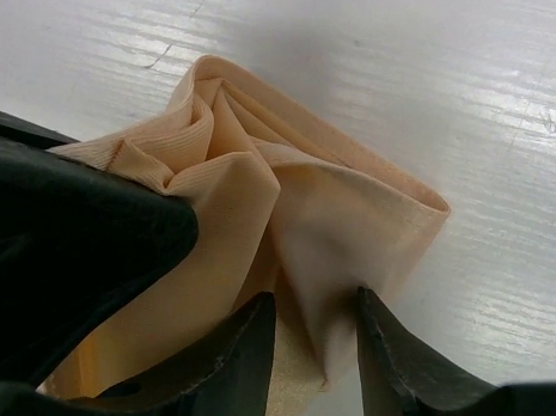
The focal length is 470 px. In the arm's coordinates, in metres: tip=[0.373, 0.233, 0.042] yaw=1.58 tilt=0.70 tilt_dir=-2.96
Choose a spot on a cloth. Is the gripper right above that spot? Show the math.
Cloth: pixel (309, 219)
Spot straight below the gripper: (315, 300)
Offset right in the image ~ -0.001 m
Offset up in the image ~ 0.027 m
Image right, in the arm's axes = (cos(yaw), sin(yaw)) = (cos(1.58), sin(1.58)) = (-0.009, 1.000)
Image up, in the arm's axes = (-sin(yaw), cos(yaw)) = (-1.000, -0.009)
Move = offset right * image right + offset up * image up = -0.001 * (-0.009, 1.000) + 0.027 * (-1.000, -0.009) = (-0.027, -0.001) m
Goal = tip + move = (0.373, 0.233) + (-0.027, -0.001) = (0.346, 0.232) m
Length of the move = sqrt((-0.027)**2 + (-0.001)**2) = 0.027 m
Lined up (within 0.02 m)? 0.027 >= 0.02, so no
